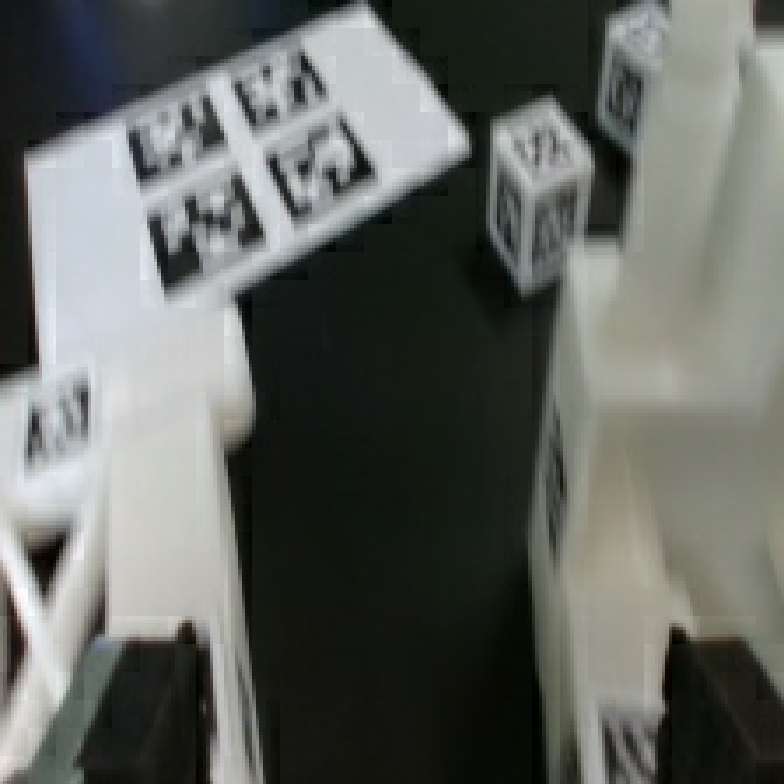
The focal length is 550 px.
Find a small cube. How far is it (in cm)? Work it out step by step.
Position in the image: (540, 166)
Edge pixels: (492, 194), (590, 198)
Size in the image = sqrt((590 - 492)**2 + (198 - 194)**2) = 98 px
Actual size ~ 4.0 cm
Depth = focal length * actual size / size in the image = 550 * 4.0 / 98 = 22.4 cm
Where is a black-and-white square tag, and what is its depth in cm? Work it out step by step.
Position in the image: (320, 166)
Edge pixels: (278, 187), (359, 147)
Size in the image = sqrt((359 - 278)**2 + (187 - 147)**2) = 90 px
Actual size ~ 4.5 cm
Depth = focal length * actual size / size in the image = 550 * 4.5 / 90 = 27.5 cm
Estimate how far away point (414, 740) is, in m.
0.16
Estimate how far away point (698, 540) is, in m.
0.15
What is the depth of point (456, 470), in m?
0.20
